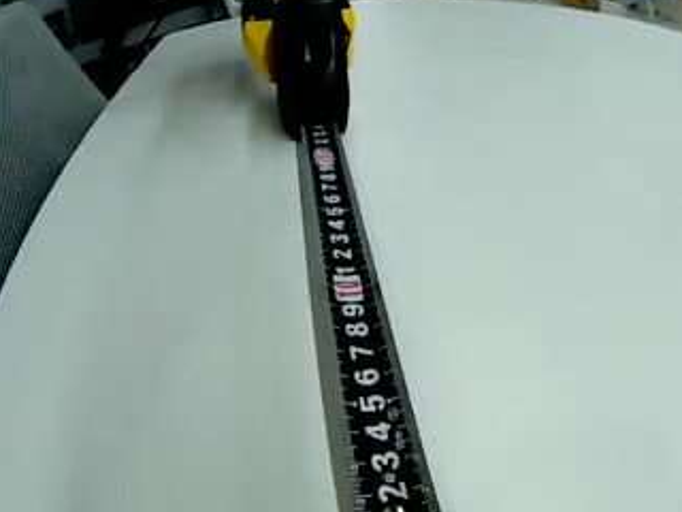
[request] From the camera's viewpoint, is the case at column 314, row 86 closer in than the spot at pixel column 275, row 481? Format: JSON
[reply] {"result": false}
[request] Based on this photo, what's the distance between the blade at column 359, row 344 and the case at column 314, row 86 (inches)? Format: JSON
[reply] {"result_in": 6.8}
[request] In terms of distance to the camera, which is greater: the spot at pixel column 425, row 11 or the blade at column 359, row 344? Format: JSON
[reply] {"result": "spot at pixel column 425, row 11"}
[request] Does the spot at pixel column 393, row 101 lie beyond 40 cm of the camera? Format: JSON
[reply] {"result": false}
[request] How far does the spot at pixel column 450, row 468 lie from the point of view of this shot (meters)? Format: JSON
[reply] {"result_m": 0.131}
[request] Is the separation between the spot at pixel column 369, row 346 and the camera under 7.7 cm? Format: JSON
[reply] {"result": false}
